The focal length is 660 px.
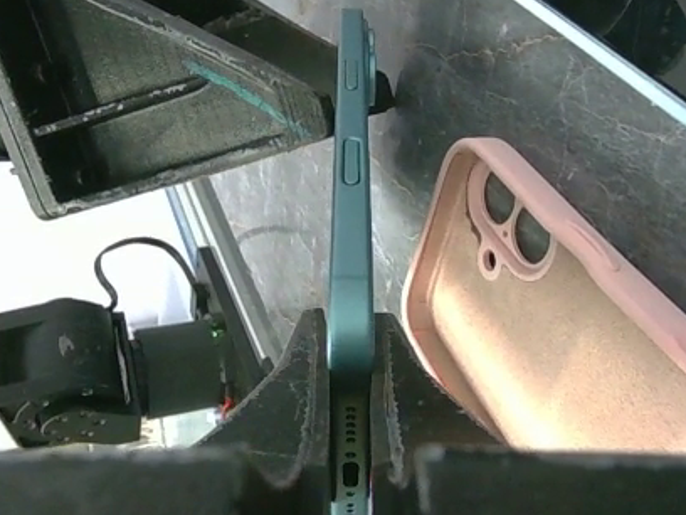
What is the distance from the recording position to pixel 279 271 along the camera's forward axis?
0.378 m

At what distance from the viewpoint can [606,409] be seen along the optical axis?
15.7 centimetres

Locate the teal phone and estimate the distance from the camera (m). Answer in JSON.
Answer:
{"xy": [348, 249], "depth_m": 0.118}

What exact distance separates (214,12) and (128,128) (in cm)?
8.1

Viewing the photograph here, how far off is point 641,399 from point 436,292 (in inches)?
3.27

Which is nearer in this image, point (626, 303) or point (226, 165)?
point (626, 303)

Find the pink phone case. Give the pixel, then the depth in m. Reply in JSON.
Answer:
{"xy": [587, 384], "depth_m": 0.161}

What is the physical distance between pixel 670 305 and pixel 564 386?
0.046m

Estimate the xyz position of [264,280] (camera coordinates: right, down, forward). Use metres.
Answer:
(-0.048, 0.014, 0.408)

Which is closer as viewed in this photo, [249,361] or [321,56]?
[321,56]

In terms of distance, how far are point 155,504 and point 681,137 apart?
12.9 cm

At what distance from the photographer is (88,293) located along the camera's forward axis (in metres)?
0.783

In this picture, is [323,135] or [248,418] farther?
[323,135]

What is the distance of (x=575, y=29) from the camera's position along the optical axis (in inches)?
5.40

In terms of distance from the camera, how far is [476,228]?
19.1cm

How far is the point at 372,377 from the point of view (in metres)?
0.103

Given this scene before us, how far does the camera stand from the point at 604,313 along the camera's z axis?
15.4 centimetres

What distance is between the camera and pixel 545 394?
0.177 m

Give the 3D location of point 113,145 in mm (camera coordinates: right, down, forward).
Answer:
(-66, -32, 189)
